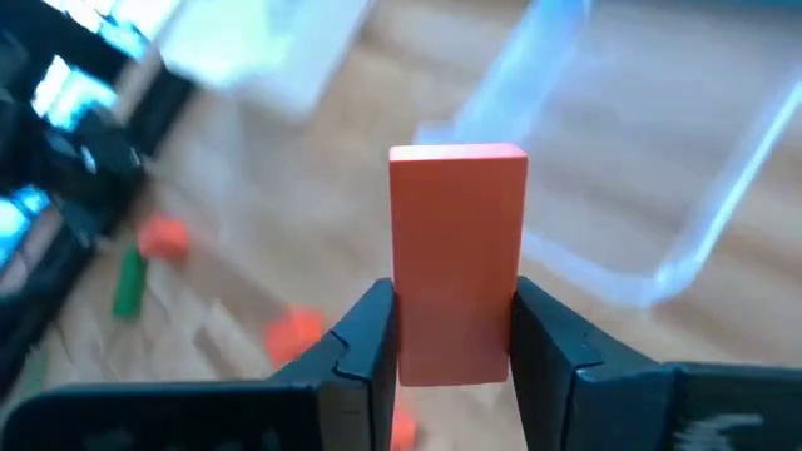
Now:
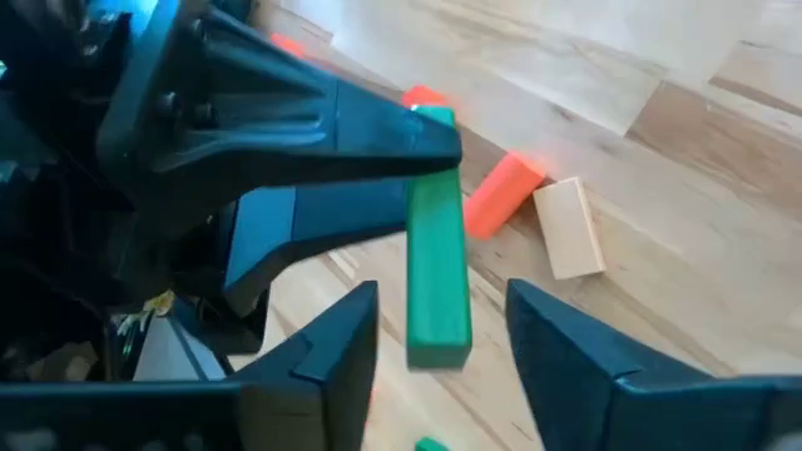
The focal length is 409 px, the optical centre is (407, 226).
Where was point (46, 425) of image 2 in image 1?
on the gripper
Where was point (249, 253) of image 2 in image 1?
out of view
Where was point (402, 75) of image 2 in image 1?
[286, 287]
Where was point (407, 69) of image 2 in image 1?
[291, 281]
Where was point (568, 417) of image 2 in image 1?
on the gripper
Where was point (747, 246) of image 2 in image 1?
out of view
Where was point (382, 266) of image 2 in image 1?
out of view
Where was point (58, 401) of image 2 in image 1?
on the gripper
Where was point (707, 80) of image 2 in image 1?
hidden
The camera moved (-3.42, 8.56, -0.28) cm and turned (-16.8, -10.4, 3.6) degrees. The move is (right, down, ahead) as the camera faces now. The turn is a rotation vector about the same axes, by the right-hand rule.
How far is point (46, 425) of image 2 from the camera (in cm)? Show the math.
In image 1: it moves with the camera, so can't triangulate
Depth by eye ~ 3.7 cm
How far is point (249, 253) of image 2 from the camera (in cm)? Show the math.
In image 1: out of view, so can't triangulate
Depth by eye ~ 13.9 cm
